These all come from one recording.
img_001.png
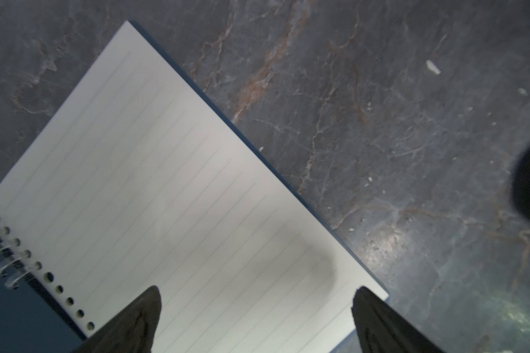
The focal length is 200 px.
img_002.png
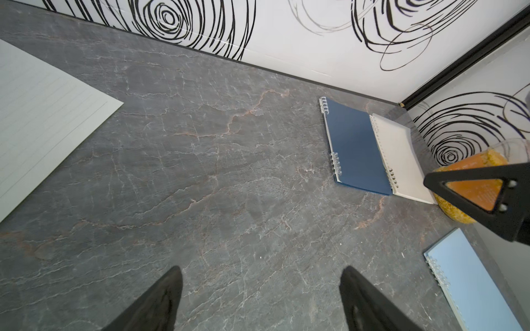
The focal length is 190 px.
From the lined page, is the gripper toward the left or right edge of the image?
right
